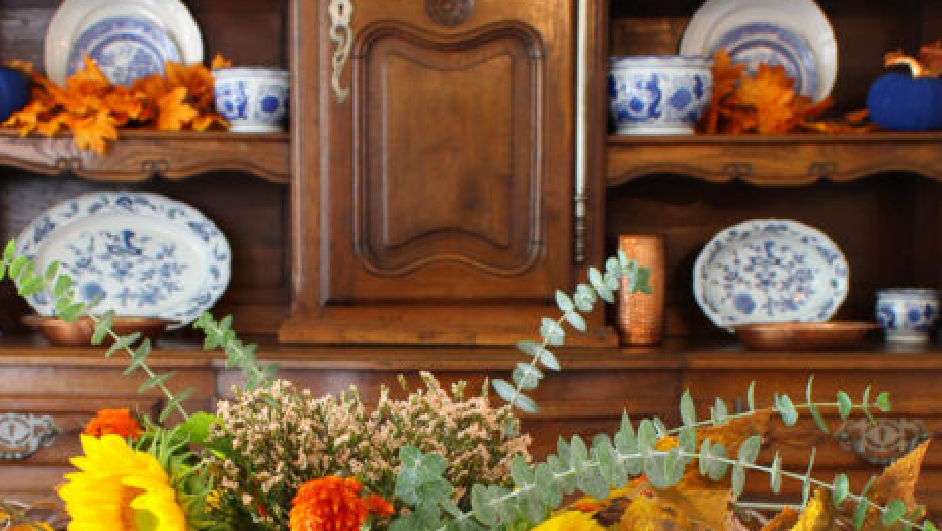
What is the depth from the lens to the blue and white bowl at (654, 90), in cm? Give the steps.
Edges: (608, 94), (712, 94)
Physical size across the view ≈ 17.1 cm
Size in pixels = 712 − 608 = 104 px
Focal length ≈ 1650 px
Depth = focal length × physical size ÷ size in pixels = 1650 × 17.1 ÷ 104 = 271.3 cm
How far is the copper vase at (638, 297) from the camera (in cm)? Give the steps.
Edges: (642, 234), (640, 346)
Physical size across the view ≈ 18.6 cm
Size in pixels = √((642 − 640)² + (346 − 234)²) = 112 px
Depth = focal length × physical size ÷ size in pixels = 1650 × 18.6 ÷ 112 = 274.0 cm
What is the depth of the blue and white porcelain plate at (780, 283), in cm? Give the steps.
Edges: (691, 276), (849, 276)
Physical size across the view ≈ 28.0 cm
Size in pixels = 849 − 691 = 158 px
Depth = focal length × physical size ÷ size in pixels = 1650 × 28.0 ÷ 158 = 292.4 cm
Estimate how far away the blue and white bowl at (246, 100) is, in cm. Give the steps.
Edges: (213, 99), (289, 99)
Physical size across the view ≈ 12.8 cm
Size in pixels = 289 − 213 = 76 px
Depth = focal length × physical size ÷ size in pixels = 1650 × 12.8 ÷ 76 = 277.9 cm
